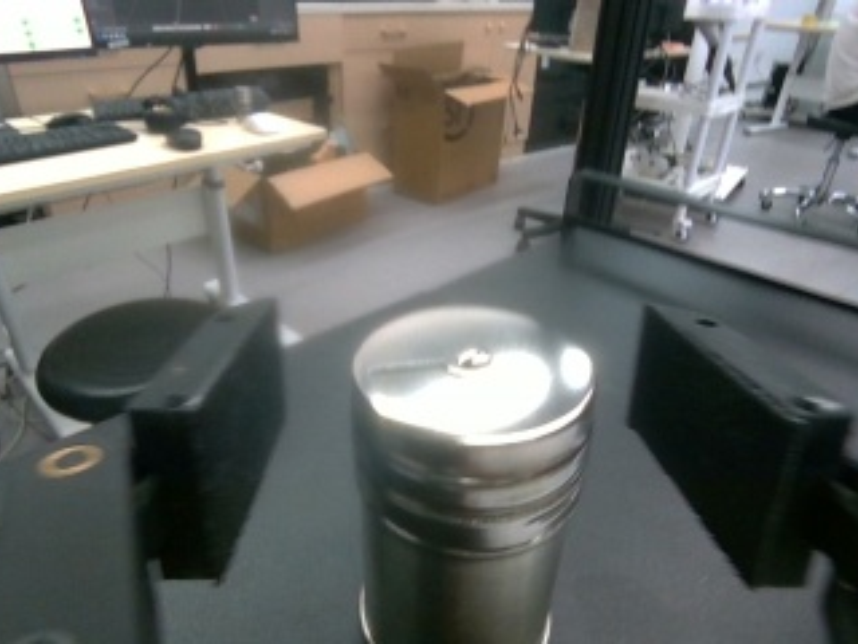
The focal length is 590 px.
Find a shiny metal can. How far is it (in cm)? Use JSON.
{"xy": [470, 470], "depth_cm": 8.2}
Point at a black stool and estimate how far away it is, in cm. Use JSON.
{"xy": [119, 352], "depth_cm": 90.4}
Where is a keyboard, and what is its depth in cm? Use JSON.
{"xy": [4, 148], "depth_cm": 111.3}
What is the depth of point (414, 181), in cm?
273.0
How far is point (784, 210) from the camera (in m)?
2.68
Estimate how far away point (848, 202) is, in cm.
268.5
